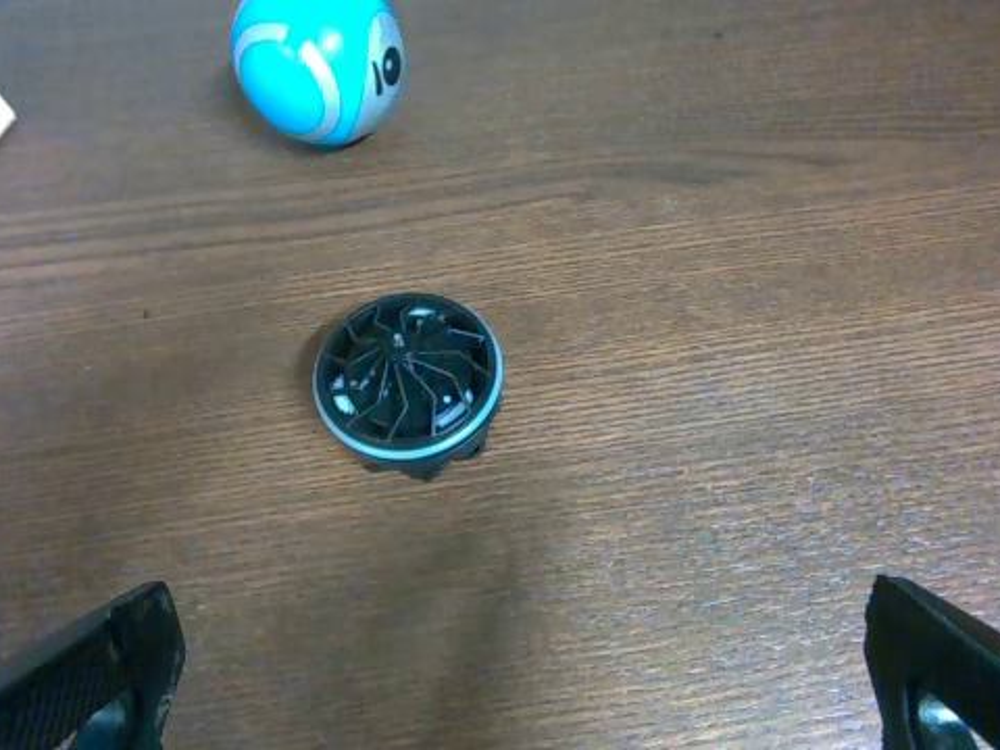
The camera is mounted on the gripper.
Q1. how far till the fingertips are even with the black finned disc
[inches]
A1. 3.7 inches

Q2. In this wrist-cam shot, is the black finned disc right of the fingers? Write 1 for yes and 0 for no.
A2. 0

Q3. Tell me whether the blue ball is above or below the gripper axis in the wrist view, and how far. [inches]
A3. up by 3.0 inches

